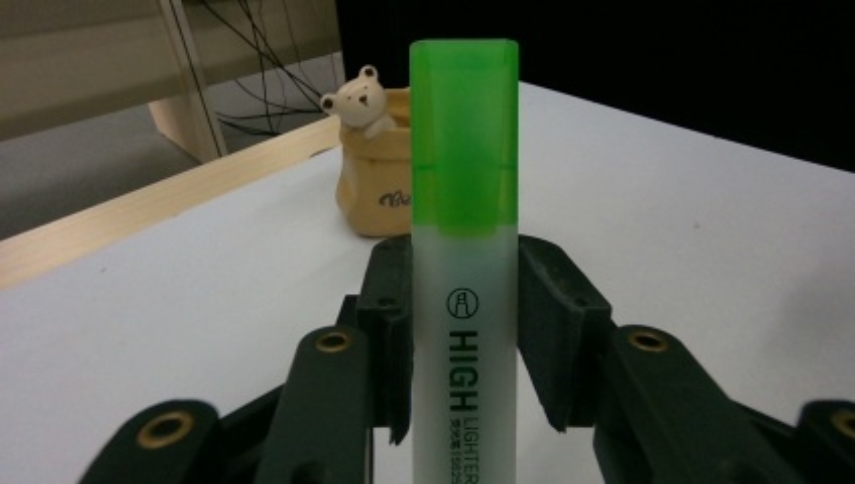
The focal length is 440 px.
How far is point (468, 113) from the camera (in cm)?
8.5
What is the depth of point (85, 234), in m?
0.342
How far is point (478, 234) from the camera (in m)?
0.088
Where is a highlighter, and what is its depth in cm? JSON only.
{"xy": [464, 77], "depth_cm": 8.5}
